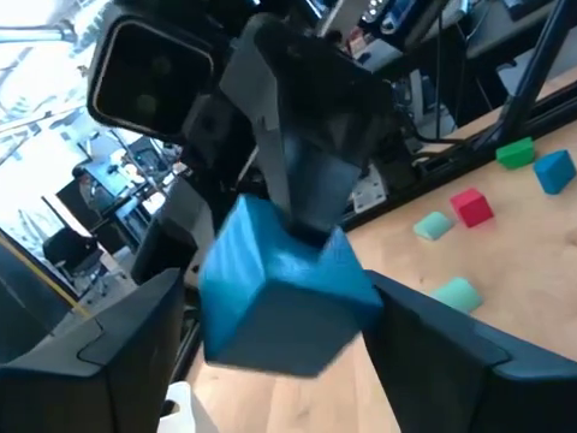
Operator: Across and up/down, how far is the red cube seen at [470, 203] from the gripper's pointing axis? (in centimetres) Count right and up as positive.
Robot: (24.0, -7.2)
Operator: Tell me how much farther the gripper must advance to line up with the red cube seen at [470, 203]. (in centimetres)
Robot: 30.7
